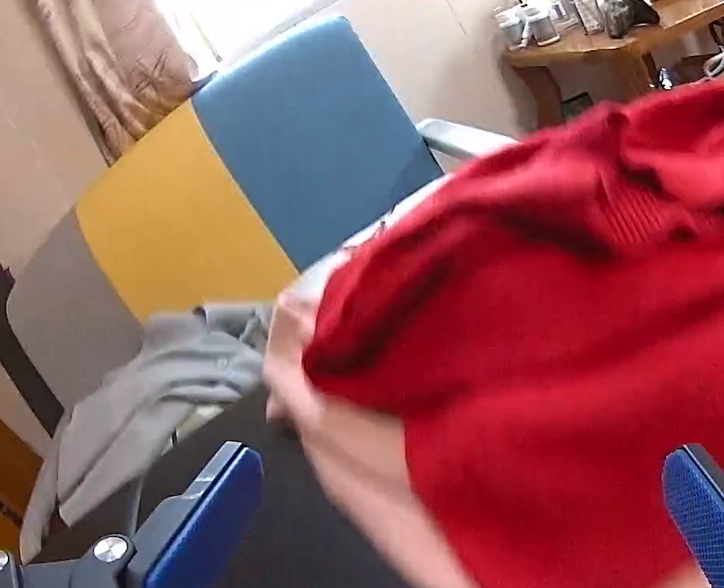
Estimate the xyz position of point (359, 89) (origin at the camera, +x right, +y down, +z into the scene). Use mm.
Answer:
(-21, -462, 1034)

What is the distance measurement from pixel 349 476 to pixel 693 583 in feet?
0.805

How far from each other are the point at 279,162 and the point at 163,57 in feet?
1.372

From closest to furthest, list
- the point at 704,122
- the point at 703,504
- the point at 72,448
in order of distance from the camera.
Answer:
the point at 703,504 → the point at 704,122 → the point at 72,448

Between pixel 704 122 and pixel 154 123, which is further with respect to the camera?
pixel 154 123

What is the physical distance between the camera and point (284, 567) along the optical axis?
325 mm

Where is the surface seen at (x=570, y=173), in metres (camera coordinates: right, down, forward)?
(0.123, -0.074, 0.265)

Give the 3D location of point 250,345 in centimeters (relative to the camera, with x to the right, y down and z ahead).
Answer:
(-23.1, 10.4, 97.1)

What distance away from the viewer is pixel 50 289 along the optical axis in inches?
41.22

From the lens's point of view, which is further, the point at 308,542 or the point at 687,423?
the point at 308,542

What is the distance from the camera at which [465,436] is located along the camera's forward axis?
0.254 m

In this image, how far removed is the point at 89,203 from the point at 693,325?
3.913ft

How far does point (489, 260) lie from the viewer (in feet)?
0.981

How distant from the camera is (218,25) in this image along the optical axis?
1.199 meters

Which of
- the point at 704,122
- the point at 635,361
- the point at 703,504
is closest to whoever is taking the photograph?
the point at 703,504

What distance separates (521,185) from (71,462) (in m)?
1.054

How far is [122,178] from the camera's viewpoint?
1020 millimetres

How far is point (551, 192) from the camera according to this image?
26.4 centimetres

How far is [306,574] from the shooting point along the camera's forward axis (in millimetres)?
308

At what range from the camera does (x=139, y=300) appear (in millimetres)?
1062

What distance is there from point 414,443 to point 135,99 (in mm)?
1156

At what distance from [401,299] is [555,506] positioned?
0.178 metres

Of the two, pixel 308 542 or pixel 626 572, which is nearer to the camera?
pixel 626 572
